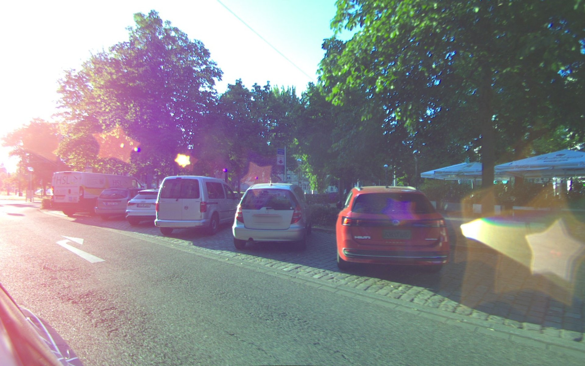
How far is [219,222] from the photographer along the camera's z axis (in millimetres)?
9971

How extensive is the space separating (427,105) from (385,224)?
11.8 ft

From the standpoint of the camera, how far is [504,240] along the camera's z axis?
7008mm

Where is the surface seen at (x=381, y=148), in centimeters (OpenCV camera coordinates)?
(314, -110, 1021)

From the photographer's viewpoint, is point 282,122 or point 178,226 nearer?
point 178,226

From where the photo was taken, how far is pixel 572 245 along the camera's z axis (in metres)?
6.41

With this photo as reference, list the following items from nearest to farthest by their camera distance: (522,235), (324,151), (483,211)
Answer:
(483,211) → (522,235) → (324,151)

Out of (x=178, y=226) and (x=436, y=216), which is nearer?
(x=436, y=216)

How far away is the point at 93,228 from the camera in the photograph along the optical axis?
12.1 meters

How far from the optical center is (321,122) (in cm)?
1623

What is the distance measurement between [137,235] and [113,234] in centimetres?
107

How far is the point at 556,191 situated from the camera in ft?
40.2

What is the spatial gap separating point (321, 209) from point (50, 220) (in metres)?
14.4

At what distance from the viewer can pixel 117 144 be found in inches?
688

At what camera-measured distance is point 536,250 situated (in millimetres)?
6445

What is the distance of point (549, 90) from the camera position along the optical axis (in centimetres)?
728

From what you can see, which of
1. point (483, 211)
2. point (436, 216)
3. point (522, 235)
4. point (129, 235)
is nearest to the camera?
point (436, 216)

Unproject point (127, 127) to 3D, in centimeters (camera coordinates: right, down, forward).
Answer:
(-812, -268, 1535)

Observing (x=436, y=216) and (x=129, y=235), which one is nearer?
(x=436, y=216)

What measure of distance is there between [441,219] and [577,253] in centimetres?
410

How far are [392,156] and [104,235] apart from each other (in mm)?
10213

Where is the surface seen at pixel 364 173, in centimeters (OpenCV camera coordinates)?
(427, -48, 1689)

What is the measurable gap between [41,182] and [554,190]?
64.8m
